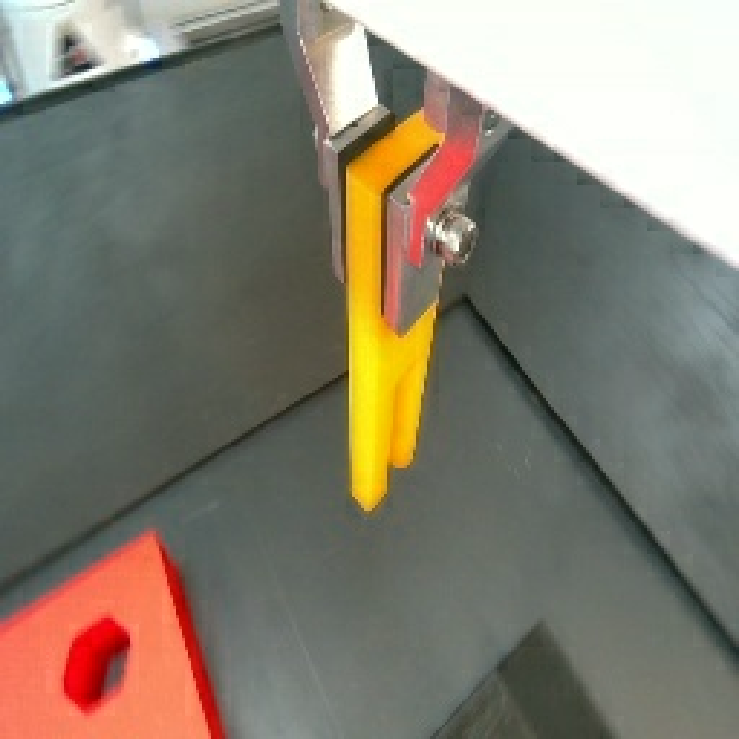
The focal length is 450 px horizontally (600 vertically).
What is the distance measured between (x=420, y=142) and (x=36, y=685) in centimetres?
28.2

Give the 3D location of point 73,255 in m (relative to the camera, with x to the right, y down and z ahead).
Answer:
(-0.192, -0.057, 0.299)

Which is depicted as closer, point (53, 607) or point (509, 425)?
point (53, 607)

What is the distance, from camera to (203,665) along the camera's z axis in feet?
0.944

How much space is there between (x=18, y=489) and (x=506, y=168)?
1.453 ft

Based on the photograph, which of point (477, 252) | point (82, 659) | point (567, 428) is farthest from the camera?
point (477, 252)

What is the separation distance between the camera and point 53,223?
11.53 inches

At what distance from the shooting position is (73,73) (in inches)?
16.14

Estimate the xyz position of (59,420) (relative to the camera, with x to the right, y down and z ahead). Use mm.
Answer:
(-206, 26, 306)

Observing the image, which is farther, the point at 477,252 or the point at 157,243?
the point at 477,252

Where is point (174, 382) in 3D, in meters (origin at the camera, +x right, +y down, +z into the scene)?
(-0.139, 0.007, 0.335)

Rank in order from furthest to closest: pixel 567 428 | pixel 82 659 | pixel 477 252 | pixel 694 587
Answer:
pixel 477 252, pixel 567 428, pixel 694 587, pixel 82 659

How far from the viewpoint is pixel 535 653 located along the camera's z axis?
0.913ft

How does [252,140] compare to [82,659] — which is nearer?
[82,659]

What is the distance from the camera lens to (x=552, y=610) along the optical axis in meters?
0.318

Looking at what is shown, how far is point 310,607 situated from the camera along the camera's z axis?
31.2 centimetres

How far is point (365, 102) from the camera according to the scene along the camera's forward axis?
13.2 cm

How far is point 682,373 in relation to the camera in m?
0.336

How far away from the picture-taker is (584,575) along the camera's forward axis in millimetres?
331

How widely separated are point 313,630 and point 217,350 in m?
0.169

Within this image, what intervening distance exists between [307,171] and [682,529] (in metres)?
0.349

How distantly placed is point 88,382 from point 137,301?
5.3 cm

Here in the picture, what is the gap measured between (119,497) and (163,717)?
0.442ft
